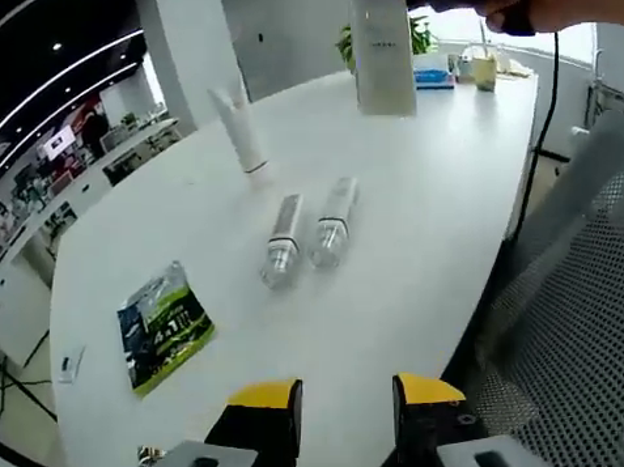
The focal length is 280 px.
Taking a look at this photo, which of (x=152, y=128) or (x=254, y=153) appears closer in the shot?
(x=254, y=153)

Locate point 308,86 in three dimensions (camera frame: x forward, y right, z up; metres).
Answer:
(1.199, -0.034, 0.705)

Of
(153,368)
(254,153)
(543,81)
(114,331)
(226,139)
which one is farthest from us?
(543,81)

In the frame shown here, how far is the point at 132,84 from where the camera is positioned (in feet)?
13.919

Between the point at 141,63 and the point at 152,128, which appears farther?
the point at 141,63

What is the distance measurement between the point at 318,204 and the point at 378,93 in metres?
0.198

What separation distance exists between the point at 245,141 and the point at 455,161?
31.3cm

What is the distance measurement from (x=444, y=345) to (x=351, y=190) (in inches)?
7.80

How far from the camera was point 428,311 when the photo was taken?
19.2cm

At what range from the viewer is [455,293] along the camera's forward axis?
0.647 ft

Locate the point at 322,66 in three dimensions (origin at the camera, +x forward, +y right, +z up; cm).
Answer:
(254.9, 6.4, 178.0)

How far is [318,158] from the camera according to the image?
0.458 metres

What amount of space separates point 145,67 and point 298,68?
400.2cm

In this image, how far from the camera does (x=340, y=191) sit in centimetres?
31.1

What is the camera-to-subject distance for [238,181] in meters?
0.475

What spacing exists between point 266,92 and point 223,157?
3079 mm

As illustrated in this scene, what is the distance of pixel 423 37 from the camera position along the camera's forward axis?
83.8 cm

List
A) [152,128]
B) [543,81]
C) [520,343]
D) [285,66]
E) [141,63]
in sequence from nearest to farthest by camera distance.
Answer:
[520,343]
[543,81]
[152,128]
[285,66]
[141,63]

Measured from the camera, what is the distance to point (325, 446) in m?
0.135

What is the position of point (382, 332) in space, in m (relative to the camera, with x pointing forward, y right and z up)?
(0.190, 0.052, -0.074)

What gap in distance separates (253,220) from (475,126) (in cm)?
45.7

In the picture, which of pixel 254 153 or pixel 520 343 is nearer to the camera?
pixel 520 343

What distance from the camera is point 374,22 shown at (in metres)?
0.139
